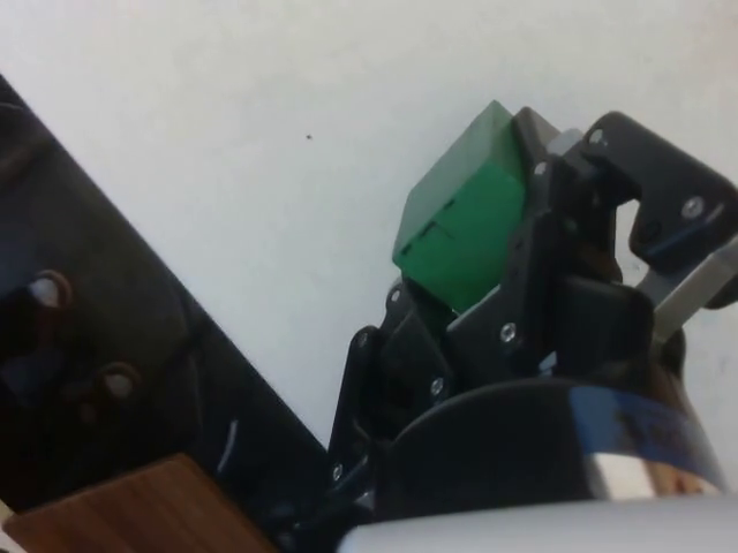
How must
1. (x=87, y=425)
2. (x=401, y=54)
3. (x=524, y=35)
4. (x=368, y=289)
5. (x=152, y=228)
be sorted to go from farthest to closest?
(x=87, y=425) > (x=152, y=228) > (x=368, y=289) > (x=401, y=54) > (x=524, y=35)

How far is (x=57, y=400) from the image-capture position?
6.722ft

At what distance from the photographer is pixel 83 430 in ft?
6.859

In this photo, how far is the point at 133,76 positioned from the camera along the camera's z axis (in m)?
0.434

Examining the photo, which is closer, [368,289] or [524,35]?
[524,35]

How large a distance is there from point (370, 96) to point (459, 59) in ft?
0.178

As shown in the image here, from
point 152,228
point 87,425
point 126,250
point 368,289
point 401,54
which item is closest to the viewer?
point 401,54

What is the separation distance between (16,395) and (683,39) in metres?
2.175

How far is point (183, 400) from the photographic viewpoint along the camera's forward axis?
1633mm

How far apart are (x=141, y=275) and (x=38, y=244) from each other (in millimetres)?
283

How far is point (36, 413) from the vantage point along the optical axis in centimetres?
210.3

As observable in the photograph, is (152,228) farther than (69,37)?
Yes

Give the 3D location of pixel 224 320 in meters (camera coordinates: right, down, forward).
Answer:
(-0.111, 0.024, 0.529)

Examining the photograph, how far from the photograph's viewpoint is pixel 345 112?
0.404 m

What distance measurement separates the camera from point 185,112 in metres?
0.437

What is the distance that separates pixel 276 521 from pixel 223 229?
159.4 centimetres

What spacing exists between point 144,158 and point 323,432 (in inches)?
9.83

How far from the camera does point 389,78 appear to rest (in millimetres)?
385

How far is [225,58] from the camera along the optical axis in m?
0.408

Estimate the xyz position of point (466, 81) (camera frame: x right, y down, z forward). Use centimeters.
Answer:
(5.0, -11.0, 37.2)

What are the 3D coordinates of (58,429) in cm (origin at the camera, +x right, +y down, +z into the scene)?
(-93.7, 41.9, 211.5)

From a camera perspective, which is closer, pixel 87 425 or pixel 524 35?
pixel 524 35

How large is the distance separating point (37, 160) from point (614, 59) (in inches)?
60.21
